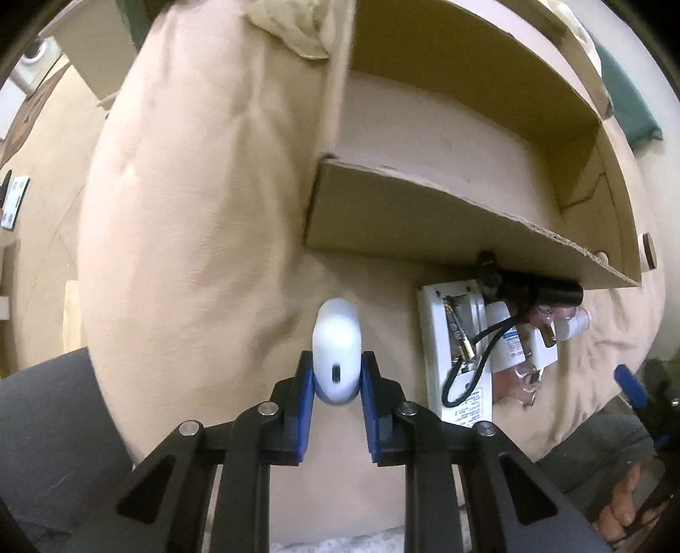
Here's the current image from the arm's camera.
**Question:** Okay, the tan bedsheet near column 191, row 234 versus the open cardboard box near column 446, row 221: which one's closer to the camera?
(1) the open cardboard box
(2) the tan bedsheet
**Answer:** (1) the open cardboard box

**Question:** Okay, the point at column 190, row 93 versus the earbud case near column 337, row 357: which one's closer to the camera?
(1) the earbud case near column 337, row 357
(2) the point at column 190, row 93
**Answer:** (1) the earbud case near column 337, row 357

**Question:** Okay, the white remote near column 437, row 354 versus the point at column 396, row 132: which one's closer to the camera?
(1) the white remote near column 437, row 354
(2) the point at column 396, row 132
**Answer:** (1) the white remote near column 437, row 354

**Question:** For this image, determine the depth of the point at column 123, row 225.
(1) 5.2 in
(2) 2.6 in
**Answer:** (1) 5.2 in

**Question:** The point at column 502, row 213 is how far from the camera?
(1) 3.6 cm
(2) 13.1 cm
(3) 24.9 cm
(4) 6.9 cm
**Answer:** (4) 6.9 cm

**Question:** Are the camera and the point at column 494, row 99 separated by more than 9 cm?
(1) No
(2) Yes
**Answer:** (2) Yes

